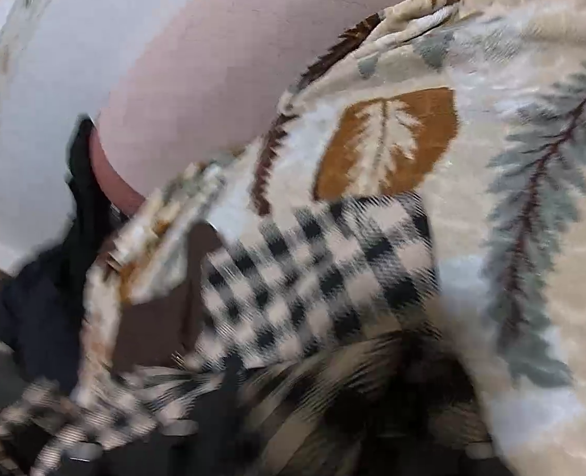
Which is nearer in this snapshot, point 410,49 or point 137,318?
point 410,49

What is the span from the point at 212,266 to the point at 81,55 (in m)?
0.670

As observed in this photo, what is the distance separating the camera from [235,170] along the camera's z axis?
40.4 centimetres

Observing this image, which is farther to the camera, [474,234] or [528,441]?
[474,234]

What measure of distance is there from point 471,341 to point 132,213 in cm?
55.0

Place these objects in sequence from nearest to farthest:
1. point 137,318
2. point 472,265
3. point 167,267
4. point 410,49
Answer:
1. point 472,265
2. point 410,49
3. point 137,318
4. point 167,267

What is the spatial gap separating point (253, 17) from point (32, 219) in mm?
996

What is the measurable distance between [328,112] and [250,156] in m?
0.133

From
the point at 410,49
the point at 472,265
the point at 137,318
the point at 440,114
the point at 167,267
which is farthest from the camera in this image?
the point at 167,267

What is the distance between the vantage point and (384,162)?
0.219 meters

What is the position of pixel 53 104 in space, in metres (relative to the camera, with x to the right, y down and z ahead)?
(-0.583, -0.361, 0.584)

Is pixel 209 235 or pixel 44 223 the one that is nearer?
pixel 209 235

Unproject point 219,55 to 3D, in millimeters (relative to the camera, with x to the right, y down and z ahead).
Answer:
(-90, -239, 359)

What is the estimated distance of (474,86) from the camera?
0.186 metres

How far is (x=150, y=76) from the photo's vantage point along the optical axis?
39.4 centimetres

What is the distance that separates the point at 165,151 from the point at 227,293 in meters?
0.309

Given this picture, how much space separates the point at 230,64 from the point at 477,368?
0.405 metres

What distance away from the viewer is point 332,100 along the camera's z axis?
1.003 ft

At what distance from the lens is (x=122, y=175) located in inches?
18.61

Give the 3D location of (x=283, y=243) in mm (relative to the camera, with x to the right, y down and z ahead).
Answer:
(-7, 4, 219)

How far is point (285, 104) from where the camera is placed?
377 millimetres

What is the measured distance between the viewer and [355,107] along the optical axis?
27.0cm

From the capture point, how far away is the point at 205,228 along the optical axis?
28.3cm
